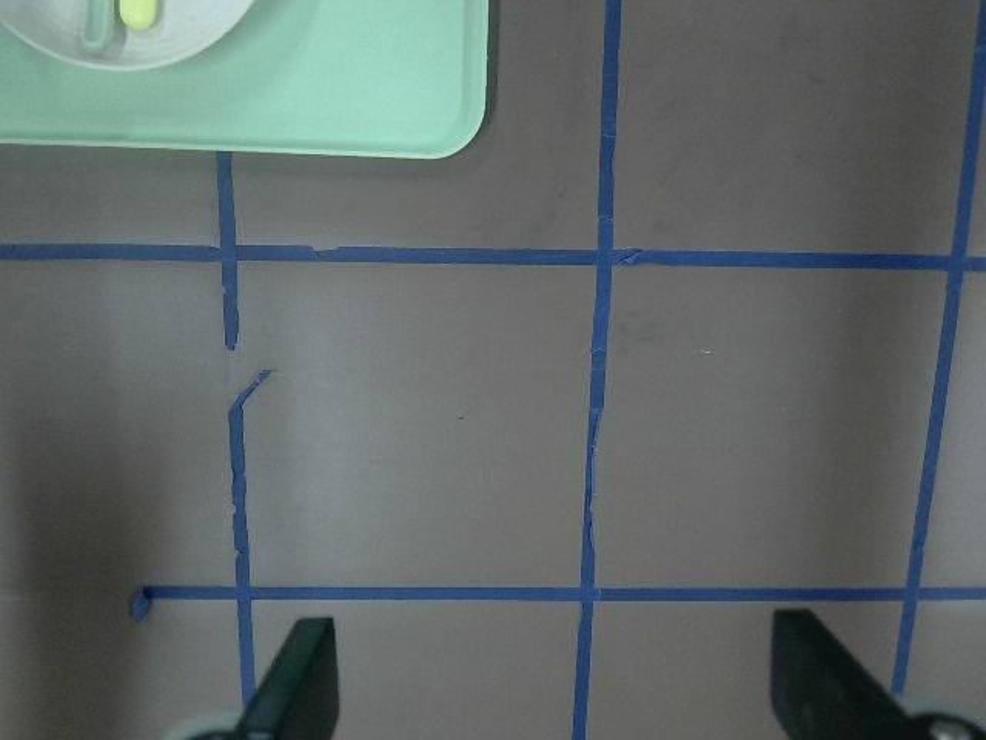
What translation, sideways and vertical only, points the jaws at the plate located at <190, 26>?
[A] 200 mm to the left, 237 mm up [B] 200 mm to the right, 237 mm up [C] 200 mm to the left, 237 mm down [D] 200 mm to the right, 237 mm down
=> A
Along the approach direction, how far must the gripper still advance to reach the plate located at <190, 26>?
[A] 295 mm [B] 485 mm
=> A
